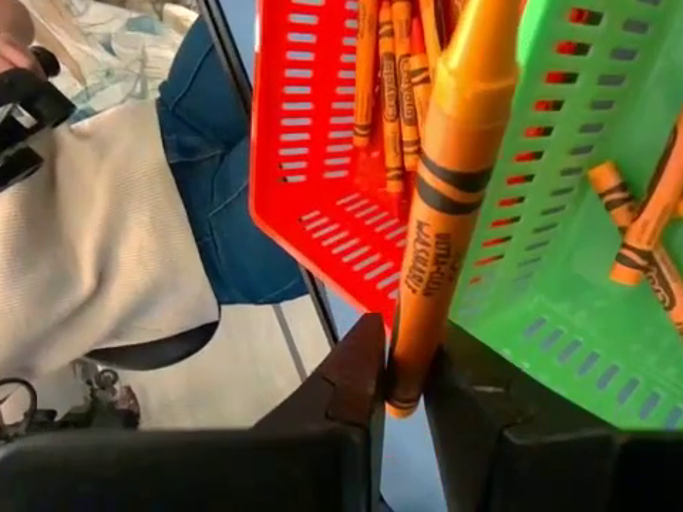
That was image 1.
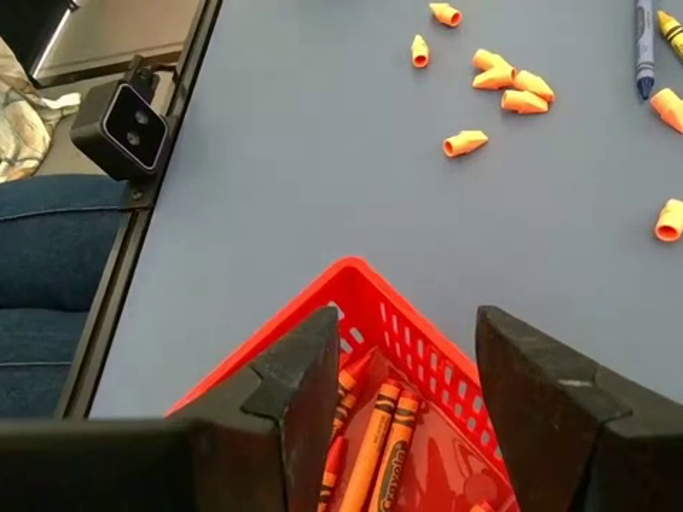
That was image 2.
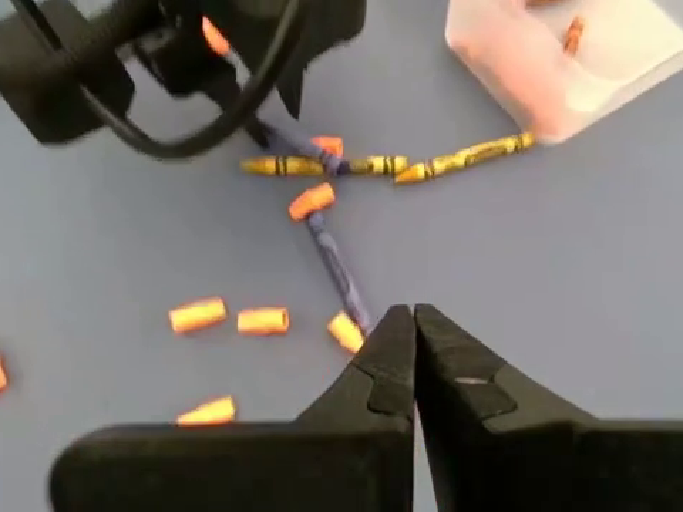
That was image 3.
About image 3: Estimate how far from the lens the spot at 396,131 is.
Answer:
approximately 0.277 m
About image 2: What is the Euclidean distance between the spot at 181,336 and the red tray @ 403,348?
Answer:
approximately 0.134 m
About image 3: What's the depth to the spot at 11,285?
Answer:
approximately 0.233 m
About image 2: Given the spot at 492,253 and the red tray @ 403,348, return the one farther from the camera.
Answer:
the spot at 492,253
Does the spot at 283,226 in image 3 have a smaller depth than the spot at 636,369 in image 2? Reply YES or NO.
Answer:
NO
